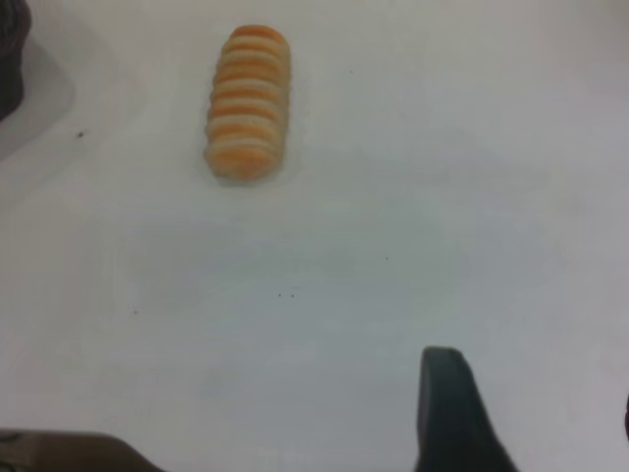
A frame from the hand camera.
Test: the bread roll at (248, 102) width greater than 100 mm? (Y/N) N.
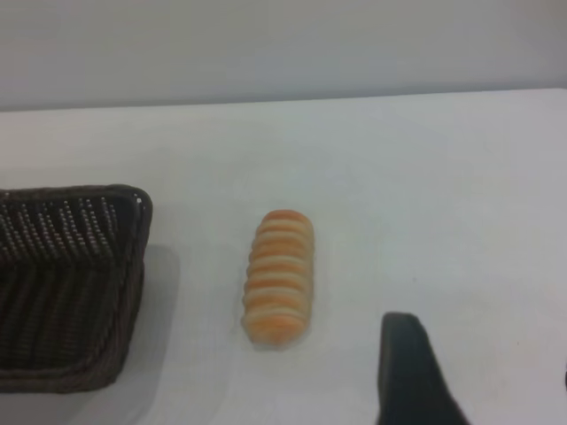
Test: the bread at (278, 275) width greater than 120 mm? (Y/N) N.
